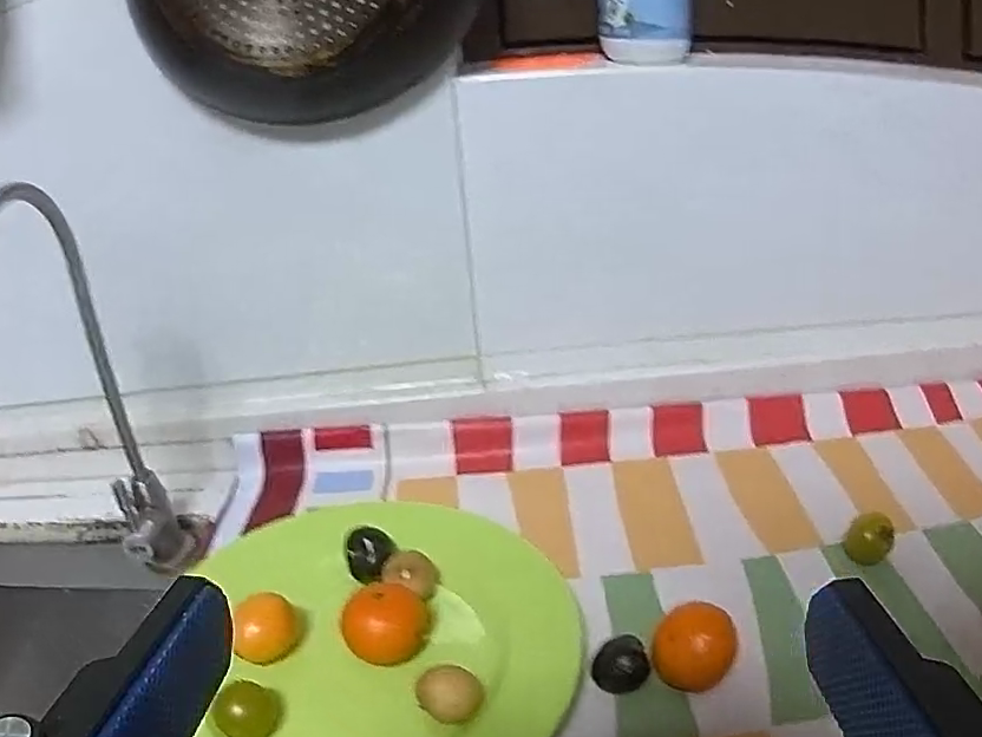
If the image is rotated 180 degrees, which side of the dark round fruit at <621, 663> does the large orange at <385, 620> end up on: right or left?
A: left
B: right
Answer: B
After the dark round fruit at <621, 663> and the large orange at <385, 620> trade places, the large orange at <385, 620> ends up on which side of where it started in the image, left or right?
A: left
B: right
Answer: B
